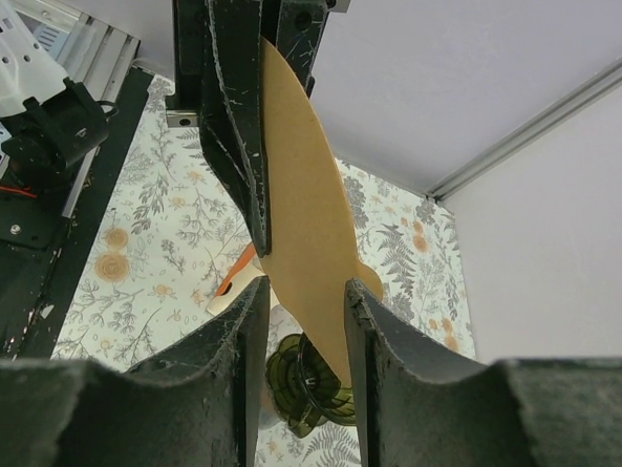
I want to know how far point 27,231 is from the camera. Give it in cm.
~46.9 centimeters
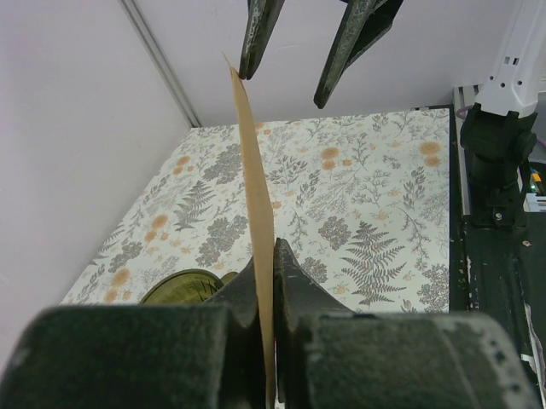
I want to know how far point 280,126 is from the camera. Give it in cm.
~87.5 centimeters
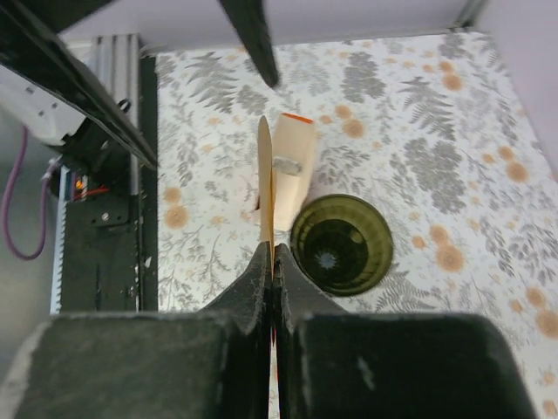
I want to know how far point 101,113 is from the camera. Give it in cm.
~15.0 centimeters
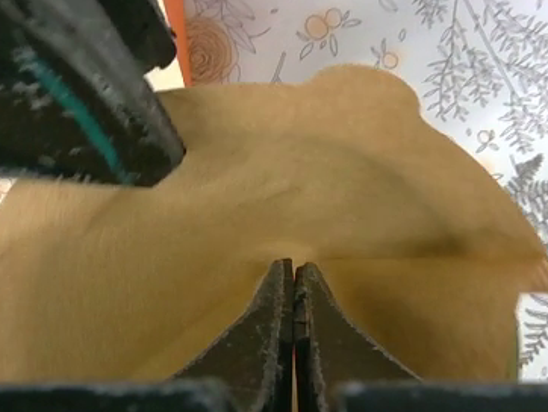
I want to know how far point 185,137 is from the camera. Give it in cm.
~10.8 centimeters
